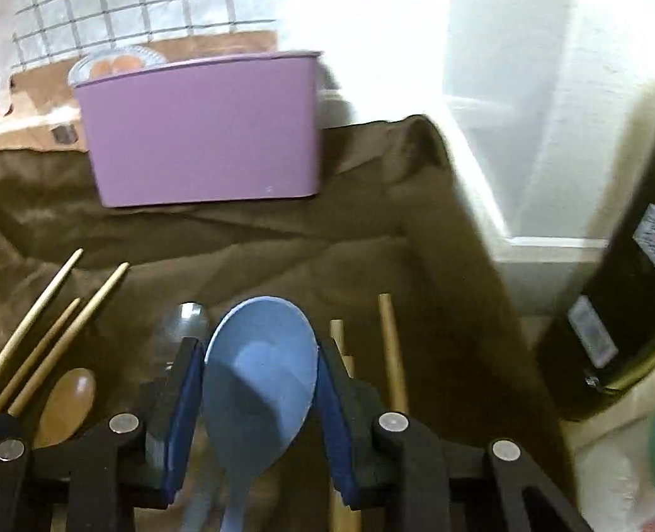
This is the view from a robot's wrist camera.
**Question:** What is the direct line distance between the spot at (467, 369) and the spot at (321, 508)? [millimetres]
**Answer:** Close to 98 mm.

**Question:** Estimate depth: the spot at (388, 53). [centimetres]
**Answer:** Estimated at 31.2 cm.

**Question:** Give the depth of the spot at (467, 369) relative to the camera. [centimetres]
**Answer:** It's roughly 18.5 cm from the lens.

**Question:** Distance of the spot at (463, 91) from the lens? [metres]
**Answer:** Around 0.274 m.

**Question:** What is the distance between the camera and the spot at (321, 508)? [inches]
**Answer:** Depth: 6.1 in.

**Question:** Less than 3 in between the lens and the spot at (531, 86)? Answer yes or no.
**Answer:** No.

